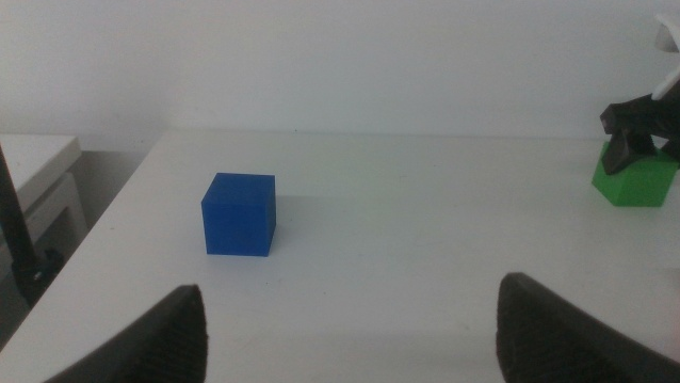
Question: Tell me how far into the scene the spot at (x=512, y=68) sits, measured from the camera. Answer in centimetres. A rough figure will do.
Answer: About 60 cm from the camera.

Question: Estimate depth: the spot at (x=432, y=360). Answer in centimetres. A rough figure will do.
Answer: 32 cm, roughly.

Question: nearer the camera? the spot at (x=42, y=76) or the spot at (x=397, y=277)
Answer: Pretty sure it's the spot at (x=397, y=277).

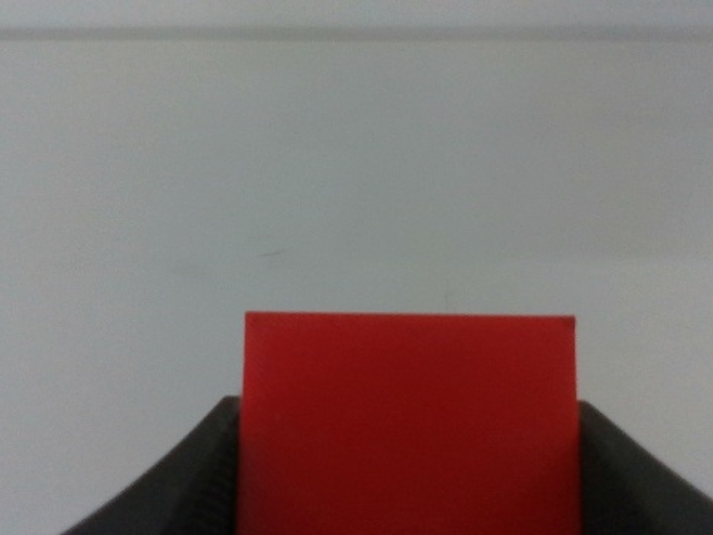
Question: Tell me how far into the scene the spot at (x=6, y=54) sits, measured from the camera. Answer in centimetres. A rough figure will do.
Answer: About 26 cm from the camera.

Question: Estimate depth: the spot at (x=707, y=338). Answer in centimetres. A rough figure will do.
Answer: 24 cm, roughly.

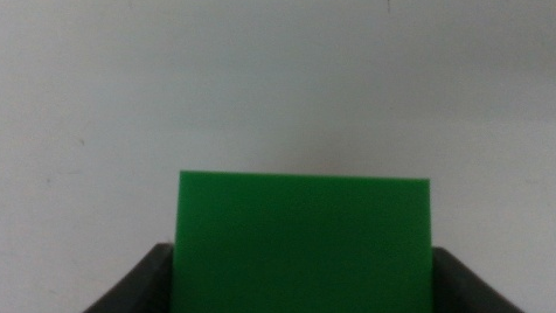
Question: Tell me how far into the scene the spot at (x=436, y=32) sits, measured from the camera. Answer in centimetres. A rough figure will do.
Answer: About 24 cm from the camera.

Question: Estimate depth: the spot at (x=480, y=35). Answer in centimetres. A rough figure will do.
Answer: 24 cm, roughly.

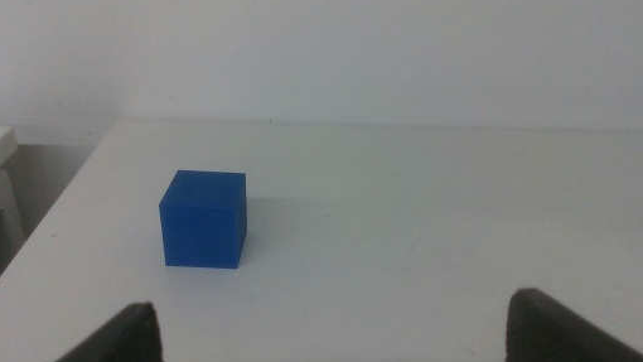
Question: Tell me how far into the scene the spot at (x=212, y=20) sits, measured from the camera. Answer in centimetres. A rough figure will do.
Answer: About 60 cm from the camera.

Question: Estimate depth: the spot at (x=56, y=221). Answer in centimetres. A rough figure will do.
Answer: 47 cm, roughly.

